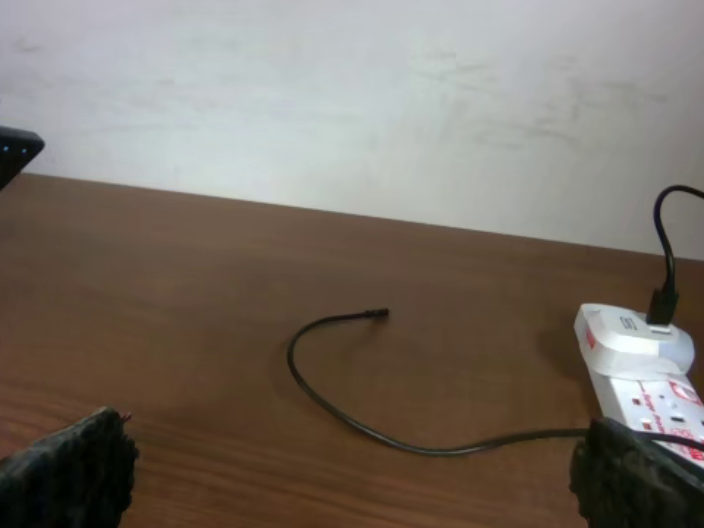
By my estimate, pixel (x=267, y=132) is twenty-four inches from the camera.
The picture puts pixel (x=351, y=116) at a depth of twenty-three inches.
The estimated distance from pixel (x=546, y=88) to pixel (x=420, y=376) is fourteen inches.
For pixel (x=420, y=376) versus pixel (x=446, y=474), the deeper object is pixel (x=420, y=376).
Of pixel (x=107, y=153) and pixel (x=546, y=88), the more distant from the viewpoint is pixel (x=107, y=153).
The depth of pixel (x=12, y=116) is twenty-six inches.
